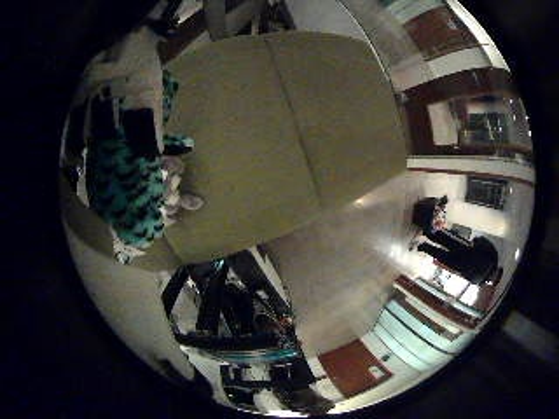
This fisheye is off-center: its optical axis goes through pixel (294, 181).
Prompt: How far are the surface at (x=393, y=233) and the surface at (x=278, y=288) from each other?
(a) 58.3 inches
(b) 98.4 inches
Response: a

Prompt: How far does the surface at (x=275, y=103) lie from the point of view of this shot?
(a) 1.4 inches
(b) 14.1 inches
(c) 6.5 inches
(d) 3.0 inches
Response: b

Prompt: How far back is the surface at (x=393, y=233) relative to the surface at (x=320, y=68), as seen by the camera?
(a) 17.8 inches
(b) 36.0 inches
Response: b

